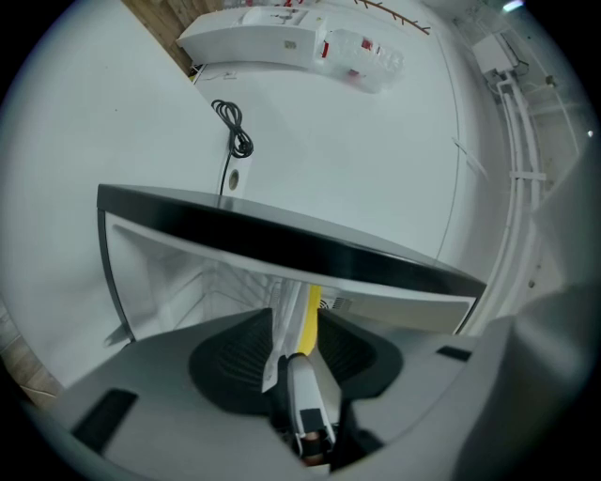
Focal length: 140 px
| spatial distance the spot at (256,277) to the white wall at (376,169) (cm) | 74.6 |
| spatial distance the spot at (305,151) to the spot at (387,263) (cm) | 64.7 |
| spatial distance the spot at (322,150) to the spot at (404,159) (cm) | 51.1 |
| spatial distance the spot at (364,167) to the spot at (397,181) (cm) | 22.9 |
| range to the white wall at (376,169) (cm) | 63.6 |
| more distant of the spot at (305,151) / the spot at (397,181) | spot at (397,181) |
